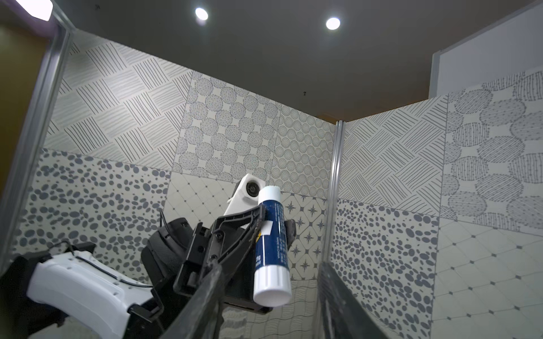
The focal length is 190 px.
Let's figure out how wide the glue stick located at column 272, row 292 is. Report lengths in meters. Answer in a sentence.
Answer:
The width across the glue stick located at column 272, row 292 works out to 0.023 m.
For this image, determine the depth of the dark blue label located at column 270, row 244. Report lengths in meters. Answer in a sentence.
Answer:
The distance from the camera to the dark blue label located at column 270, row 244 comes out to 0.138 m.
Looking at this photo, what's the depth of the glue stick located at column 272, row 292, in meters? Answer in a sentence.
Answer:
The distance between the lens and the glue stick located at column 272, row 292 is 0.119 m.
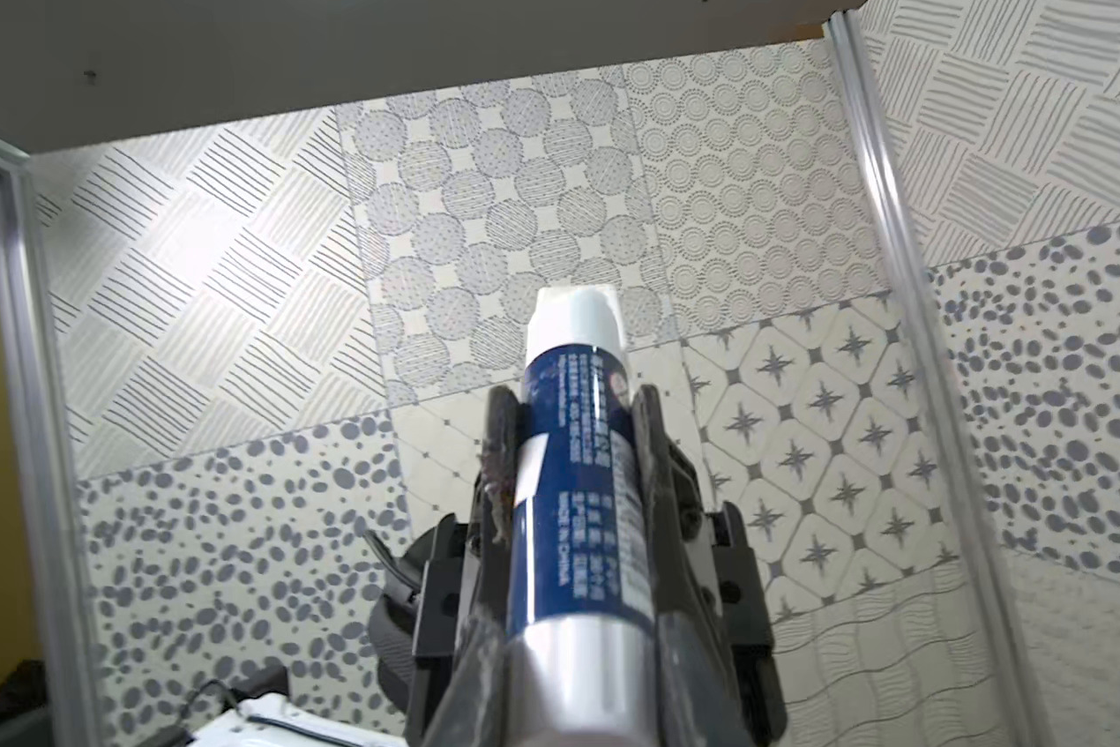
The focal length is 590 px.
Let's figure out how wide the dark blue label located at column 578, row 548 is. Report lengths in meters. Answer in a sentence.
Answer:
The width across the dark blue label located at column 578, row 548 works out to 0.023 m.
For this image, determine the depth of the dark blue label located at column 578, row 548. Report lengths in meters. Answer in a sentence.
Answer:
The distance from the camera to the dark blue label located at column 578, row 548 comes out to 0.097 m.
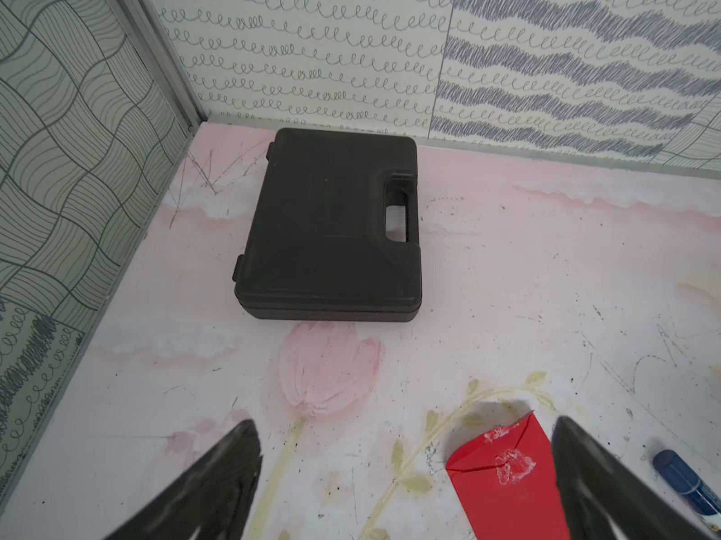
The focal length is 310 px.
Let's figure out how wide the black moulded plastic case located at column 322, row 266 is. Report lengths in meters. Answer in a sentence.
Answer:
The width across the black moulded plastic case located at column 322, row 266 works out to 0.183 m.
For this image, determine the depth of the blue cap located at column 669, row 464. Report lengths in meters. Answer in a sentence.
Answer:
The distance from the camera to the blue cap located at column 669, row 464 comes out to 0.300 m.
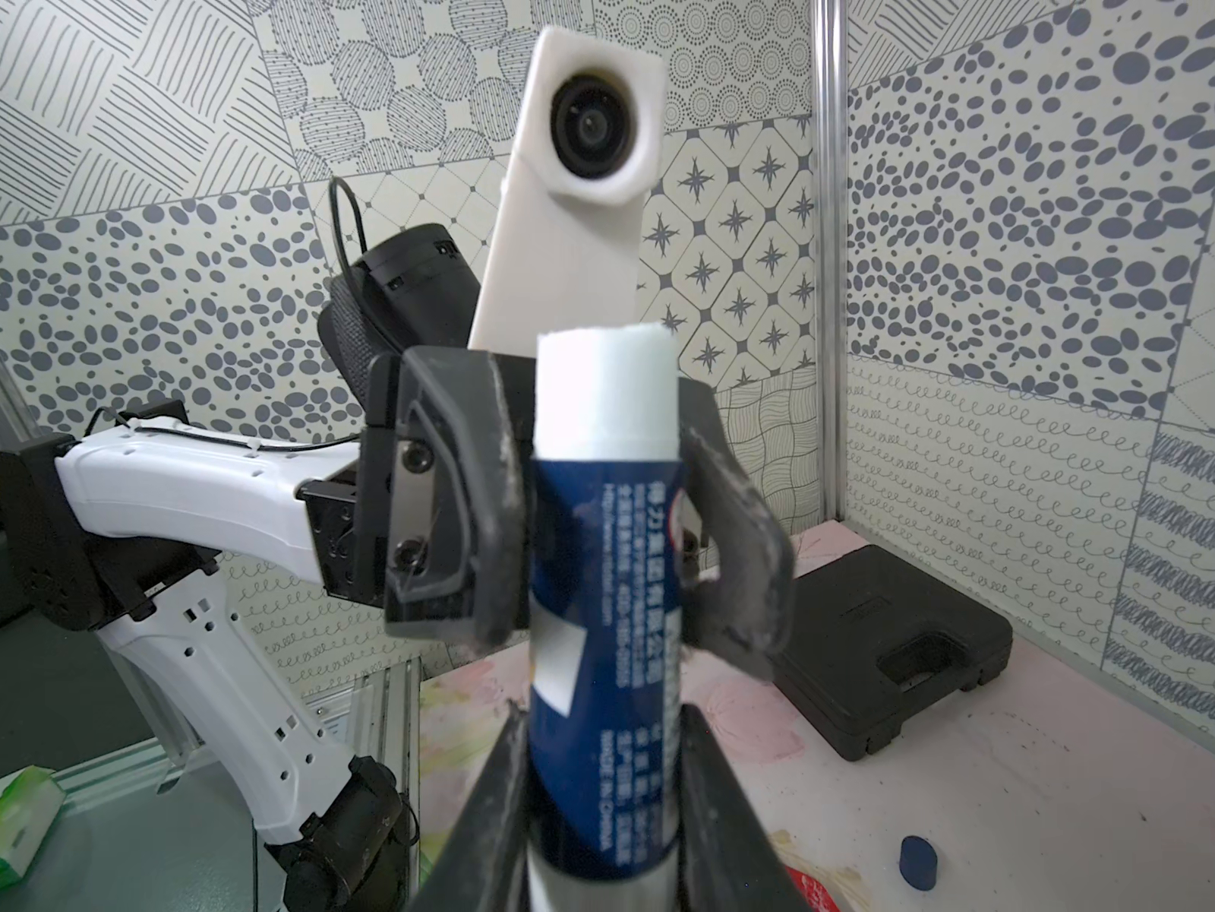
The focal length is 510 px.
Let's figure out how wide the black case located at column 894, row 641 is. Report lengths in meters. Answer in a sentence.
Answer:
The width across the black case located at column 894, row 641 works out to 0.233 m.
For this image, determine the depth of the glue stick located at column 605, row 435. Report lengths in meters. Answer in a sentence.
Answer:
The distance from the camera to the glue stick located at column 605, row 435 comes out to 0.071 m.
